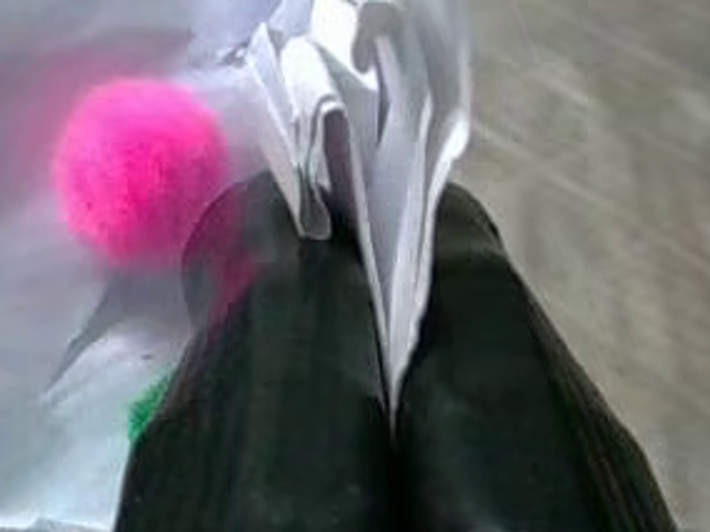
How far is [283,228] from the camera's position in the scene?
0.263ft

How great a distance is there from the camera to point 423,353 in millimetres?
69

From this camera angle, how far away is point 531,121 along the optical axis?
0.751 meters

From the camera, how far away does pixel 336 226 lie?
78 mm

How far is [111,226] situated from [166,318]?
0.012 meters

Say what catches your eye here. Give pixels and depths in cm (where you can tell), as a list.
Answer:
- bright pink pompom (138, 166): 10.6 cm
- small clear plastic bag (93, 208)

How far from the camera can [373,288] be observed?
0.234 feet

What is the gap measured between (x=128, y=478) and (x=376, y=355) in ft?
0.058

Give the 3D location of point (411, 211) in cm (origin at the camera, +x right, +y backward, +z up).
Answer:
(0.4, -7.3, 0.4)

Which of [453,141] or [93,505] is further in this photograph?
[93,505]

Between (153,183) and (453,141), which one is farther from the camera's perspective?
(153,183)

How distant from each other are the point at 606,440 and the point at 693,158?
2.278ft

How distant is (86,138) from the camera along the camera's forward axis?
107mm

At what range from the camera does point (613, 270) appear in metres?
0.636

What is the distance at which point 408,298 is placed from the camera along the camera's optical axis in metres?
0.070

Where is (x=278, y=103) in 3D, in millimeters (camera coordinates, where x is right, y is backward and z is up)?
(-7, -87, 14)

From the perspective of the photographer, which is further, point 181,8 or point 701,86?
point 701,86
